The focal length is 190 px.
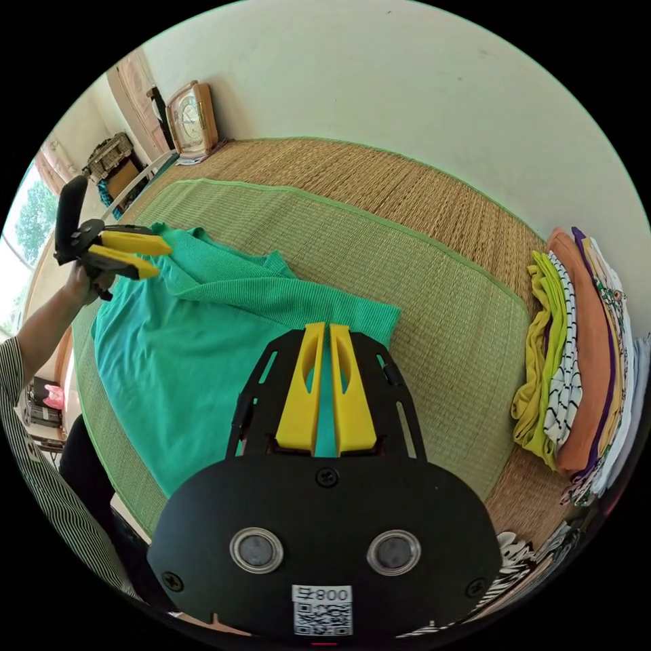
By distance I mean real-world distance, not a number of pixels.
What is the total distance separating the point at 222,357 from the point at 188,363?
57 millimetres

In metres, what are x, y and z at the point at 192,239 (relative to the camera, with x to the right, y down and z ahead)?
(-0.255, -0.171, 0.282)

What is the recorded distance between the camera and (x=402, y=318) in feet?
0.72

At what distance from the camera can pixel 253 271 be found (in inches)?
9.24

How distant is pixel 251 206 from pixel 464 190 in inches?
18.30

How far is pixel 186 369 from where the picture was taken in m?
0.22

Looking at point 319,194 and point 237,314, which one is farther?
point 319,194

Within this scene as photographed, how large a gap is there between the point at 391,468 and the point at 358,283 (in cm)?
22.0

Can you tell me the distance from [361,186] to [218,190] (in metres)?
0.35

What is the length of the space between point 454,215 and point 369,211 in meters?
0.17

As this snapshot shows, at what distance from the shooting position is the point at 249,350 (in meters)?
0.22

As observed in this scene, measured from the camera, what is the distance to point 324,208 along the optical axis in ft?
0.94

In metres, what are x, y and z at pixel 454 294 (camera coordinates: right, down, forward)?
(0.175, -0.049, 0.227)

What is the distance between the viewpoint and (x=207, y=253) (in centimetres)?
26.2

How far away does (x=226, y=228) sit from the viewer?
0.30m

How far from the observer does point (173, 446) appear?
0.18 m

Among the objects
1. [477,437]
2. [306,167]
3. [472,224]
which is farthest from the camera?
[306,167]

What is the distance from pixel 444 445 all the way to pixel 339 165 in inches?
21.12

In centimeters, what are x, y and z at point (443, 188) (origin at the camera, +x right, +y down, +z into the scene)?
(24.4, -29.9, 29.1)

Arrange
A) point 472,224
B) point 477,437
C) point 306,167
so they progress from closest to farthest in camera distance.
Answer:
point 477,437
point 472,224
point 306,167

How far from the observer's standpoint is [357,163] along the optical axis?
0.33 m

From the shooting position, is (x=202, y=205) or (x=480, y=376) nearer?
(x=480, y=376)

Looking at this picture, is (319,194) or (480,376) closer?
(480,376)
